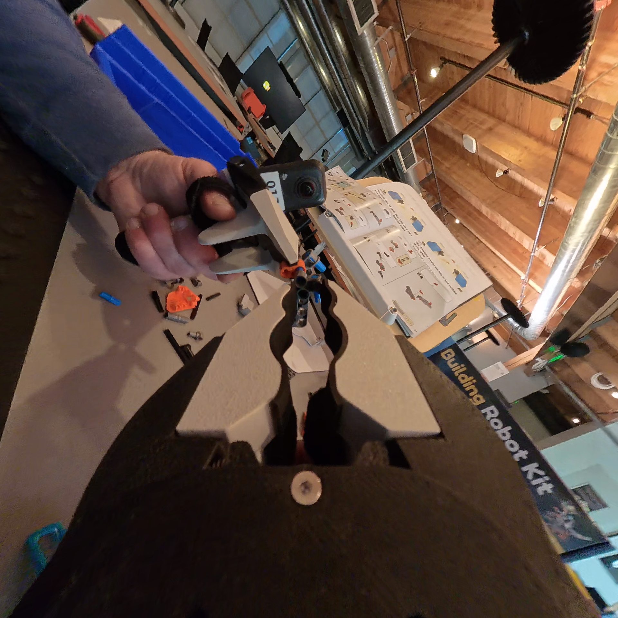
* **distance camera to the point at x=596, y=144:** 8.8 ft
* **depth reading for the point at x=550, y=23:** 2.9 ft
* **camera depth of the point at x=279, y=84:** 15.8 ft
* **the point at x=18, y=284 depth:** 0.5 ft
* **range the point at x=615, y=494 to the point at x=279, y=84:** 31.7 ft
